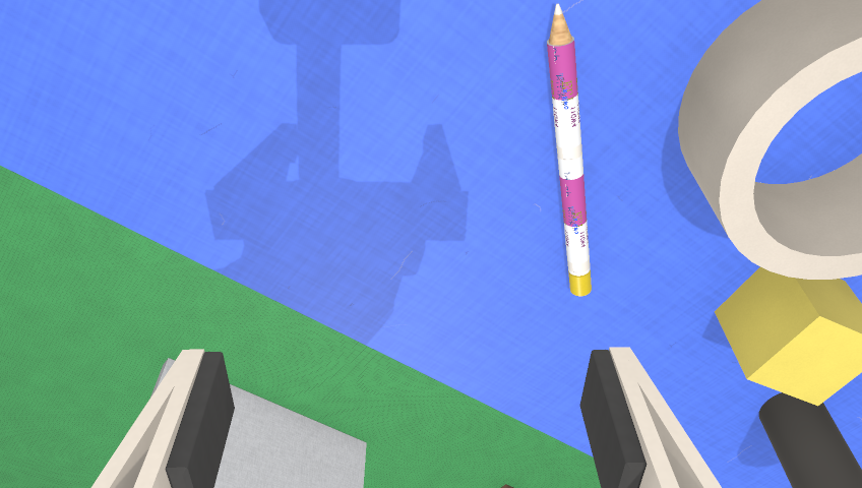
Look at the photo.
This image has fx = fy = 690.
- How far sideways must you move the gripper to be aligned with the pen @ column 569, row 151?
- 61mm to the right.
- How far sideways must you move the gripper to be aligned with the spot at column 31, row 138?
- 150mm to the left.
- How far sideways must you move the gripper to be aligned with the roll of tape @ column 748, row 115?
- 107mm to the right.
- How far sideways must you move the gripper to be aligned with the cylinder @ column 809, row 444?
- 198mm to the right.
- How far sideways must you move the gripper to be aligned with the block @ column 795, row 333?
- 158mm to the right.
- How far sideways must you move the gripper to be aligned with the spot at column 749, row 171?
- 113mm to the right.
